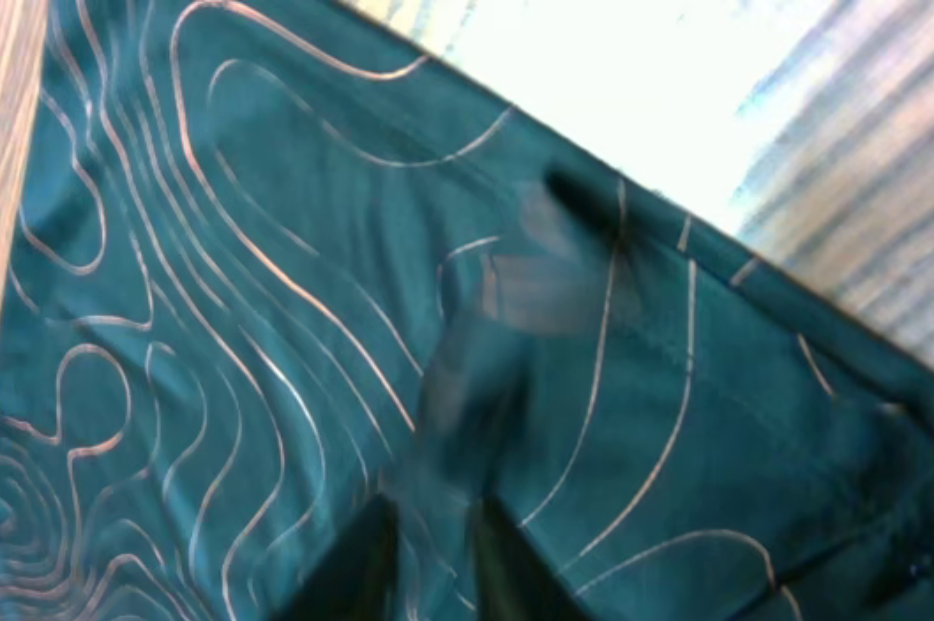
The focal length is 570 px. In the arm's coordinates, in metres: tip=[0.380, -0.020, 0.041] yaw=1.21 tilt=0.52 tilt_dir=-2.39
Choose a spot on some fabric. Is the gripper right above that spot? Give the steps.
Fabric: at (339, 272)
Where the gripper would land: (523, 423)
Gap right in the picture ≈ -0.054 m
Gap up in the picture ≈ 0.033 m
Picture right, in the arm's axes = (cos(yaw), sin(yaw)) = (cos(1.21), sin(1.21)) = (0.353, 0.936)
Picture up, in the arm's axes = (-sin(yaw), cos(yaw)) = (-0.936, 0.353)
Move = gap right × picture right + gap up × picture up = -0.054 × (0.353, 0.936) + 0.033 × (-0.936, 0.353) = (-0.050, -0.039) m
New position = tip + move = (0.380, -0.020) + (-0.050, -0.039) = (0.330, -0.059) m
Length of the move = √((-0.050)² + (-0.039)²) = 0.063 m
Lined up (within 0.02 m)? 0.063 ≥ 0.02, so no
